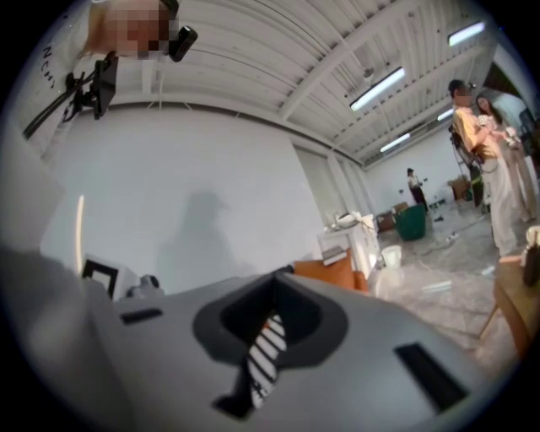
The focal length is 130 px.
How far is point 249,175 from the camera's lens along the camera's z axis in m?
1.371

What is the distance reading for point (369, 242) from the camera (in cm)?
152.9

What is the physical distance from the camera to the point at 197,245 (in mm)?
885

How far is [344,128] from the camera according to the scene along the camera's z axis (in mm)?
2650

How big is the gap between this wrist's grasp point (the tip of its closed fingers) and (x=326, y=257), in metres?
0.851

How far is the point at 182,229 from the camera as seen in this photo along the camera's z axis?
33.90 inches

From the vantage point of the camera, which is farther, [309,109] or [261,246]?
[309,109]

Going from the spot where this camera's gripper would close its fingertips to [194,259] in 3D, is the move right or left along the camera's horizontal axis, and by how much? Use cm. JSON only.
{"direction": "left", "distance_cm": 57.3}

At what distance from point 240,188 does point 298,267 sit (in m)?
0.927

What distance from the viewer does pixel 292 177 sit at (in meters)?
1.776

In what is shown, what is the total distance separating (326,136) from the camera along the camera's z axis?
287.7 cm

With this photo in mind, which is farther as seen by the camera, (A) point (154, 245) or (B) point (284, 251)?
(B) point (284, 251)

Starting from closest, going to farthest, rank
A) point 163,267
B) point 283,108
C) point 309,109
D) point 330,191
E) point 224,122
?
point 163,267, point 224,122, point 283,108, point 309,109, point 330,191

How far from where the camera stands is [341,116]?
87.08 inches

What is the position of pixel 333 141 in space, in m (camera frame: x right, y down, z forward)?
(1.716, -1.955, 3.053)

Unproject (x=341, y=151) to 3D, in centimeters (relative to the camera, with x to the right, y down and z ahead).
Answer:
(217.1, -188.8, 346.2)

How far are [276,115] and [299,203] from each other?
1578 millimetres

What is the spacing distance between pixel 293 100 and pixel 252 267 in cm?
232.0

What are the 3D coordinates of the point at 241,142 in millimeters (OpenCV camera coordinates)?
(-381, -892, 1485)

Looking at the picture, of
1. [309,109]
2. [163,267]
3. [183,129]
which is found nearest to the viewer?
[163,267]

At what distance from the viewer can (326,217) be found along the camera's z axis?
2.278 metres

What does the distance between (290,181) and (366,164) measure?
5.166 metres

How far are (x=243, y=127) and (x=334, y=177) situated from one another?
8.566 ft

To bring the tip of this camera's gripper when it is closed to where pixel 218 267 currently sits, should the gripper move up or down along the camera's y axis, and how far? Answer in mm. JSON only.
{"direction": "down", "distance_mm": 388}

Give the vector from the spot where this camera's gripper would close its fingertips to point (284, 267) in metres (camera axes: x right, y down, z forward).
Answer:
(0.135, 0.481, 1.065)

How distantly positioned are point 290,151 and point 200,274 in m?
2.085

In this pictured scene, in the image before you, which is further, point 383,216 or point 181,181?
point 383,216
